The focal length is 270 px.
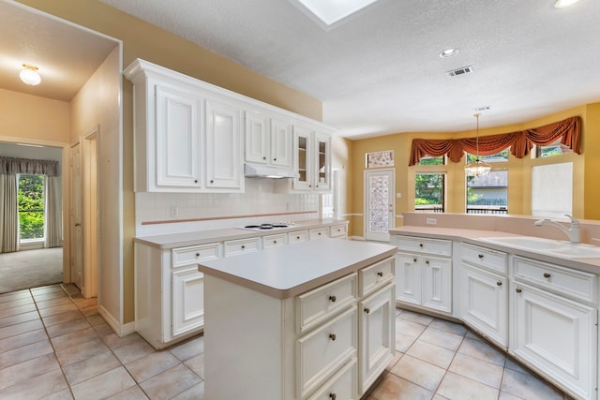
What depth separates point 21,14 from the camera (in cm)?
216

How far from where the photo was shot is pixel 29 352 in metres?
2.22

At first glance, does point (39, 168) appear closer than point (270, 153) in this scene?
No

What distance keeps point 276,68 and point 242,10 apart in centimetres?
112

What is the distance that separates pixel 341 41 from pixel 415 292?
9.02 ft

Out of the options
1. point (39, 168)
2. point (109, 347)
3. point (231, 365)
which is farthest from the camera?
point (39, 168)

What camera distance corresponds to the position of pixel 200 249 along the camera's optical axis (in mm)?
2420

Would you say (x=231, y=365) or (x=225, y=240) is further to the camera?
(x=225, y=240)

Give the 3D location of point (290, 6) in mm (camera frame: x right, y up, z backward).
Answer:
(-83, 1643, -2326)

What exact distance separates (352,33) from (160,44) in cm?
190

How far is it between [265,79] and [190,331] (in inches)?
124

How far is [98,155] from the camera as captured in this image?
9.61ft

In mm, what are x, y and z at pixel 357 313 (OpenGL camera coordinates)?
(320, -630, -1526)

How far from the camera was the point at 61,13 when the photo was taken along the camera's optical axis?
7.32 feet

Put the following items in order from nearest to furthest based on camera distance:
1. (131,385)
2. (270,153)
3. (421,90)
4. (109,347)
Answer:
(131,385) → (109,347) → (270,153) → (421,90)

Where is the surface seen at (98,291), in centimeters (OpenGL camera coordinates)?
(-218, -100, -298)

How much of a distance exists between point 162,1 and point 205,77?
83cm

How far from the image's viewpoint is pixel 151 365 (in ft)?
6.74

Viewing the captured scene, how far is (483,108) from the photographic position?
500cm

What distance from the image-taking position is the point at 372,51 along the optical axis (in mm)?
3059

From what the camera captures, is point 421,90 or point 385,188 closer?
point 421,90

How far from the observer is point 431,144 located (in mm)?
6867

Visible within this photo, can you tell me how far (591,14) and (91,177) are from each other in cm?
540
